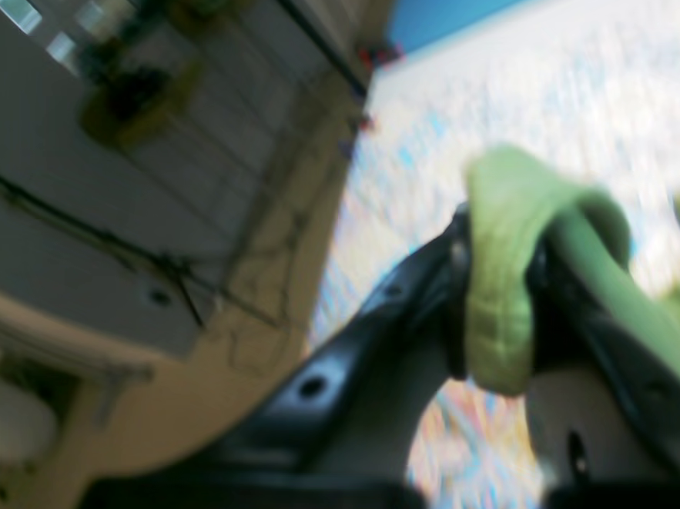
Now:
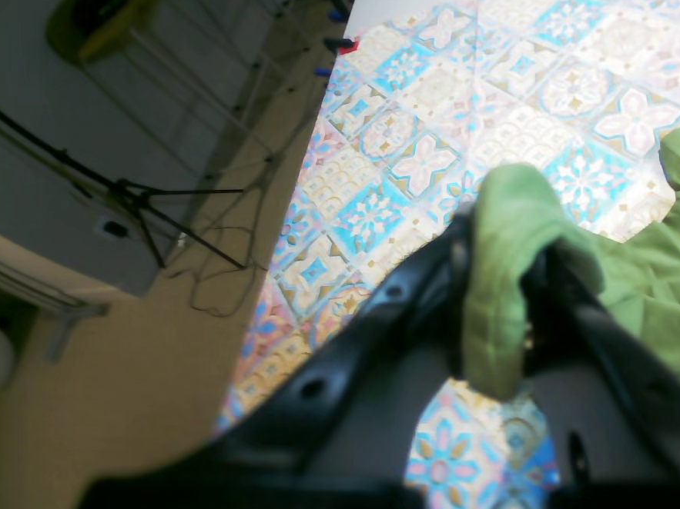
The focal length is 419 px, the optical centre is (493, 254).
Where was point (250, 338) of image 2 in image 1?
hidden
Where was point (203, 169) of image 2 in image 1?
[236, 232]
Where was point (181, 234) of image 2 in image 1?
[219, 297]
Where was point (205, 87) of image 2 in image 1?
[235, 158]
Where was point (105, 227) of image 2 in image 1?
[149, 296]
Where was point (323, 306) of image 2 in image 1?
hidden
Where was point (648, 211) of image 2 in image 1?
[667, 266]
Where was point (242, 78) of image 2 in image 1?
[268, 146]
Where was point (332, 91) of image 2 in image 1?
[356, 165]
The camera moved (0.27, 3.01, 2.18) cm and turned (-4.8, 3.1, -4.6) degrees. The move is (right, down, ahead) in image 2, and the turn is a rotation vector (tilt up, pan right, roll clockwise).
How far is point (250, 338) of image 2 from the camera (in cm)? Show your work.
Same point in image 1: hidden, so can't triangulate
Estimated depth ≈ 47.9 cm
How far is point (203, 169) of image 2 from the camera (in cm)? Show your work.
Same point in image 1: (236, 232)
Lens distortion: small
Without the rotation = (236, 232) rotated by (4.8, -3.1, 4.6) degrees = (205, 173)
Disparity in y = 173 − 169 = 4 px, too small to triangulate
Estimated depth ≈ 217.7 cm
